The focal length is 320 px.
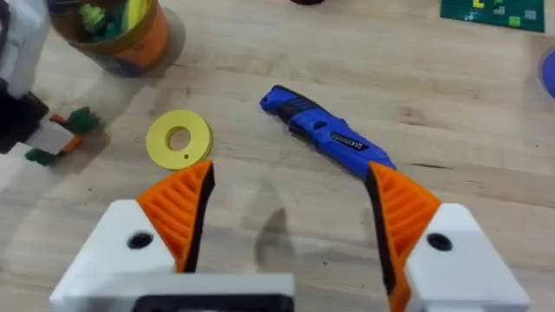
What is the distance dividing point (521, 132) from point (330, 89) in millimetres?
280

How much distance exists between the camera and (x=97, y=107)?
1.571 feet

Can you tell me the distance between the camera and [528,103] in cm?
46.8

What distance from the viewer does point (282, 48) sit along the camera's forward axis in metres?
0.503

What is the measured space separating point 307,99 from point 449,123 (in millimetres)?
211

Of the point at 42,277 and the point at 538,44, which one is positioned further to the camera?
the point at 538,44

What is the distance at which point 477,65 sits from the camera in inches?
19.21

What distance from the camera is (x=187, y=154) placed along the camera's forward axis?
0.442 m

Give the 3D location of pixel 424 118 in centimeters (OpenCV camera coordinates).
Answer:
(21.0, -4.9, 46.5)

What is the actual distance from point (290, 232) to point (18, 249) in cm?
36.2

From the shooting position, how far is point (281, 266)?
16.15 inches

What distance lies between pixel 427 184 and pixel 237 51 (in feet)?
1.133

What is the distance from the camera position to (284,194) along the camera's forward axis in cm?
43.7

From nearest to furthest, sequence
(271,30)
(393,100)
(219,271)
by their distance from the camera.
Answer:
(219,271), (393,100), (271,30)

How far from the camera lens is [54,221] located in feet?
1.416

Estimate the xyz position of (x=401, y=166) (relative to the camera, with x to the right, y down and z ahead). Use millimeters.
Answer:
(168, 21, 444)

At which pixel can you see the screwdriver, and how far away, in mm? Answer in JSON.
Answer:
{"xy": [325, 134], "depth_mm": 418}
